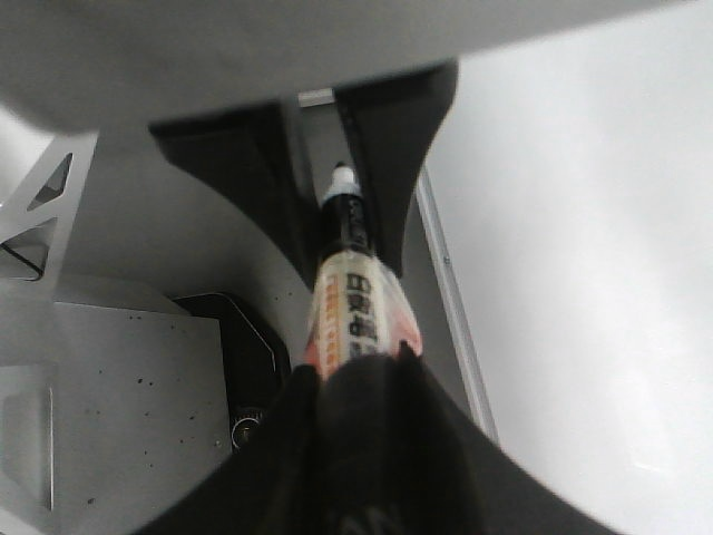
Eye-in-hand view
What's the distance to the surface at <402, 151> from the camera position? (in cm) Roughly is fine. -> Roughly 13 cm.
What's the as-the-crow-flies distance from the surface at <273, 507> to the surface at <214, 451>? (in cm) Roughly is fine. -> Looks like 75 cm.
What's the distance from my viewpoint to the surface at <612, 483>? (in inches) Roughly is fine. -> Looks like 12 in.
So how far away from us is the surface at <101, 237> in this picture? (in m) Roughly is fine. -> It's 1.09 m away.
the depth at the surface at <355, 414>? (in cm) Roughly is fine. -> Somewhere near 9 cm.
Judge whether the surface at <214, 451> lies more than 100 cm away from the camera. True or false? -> False.
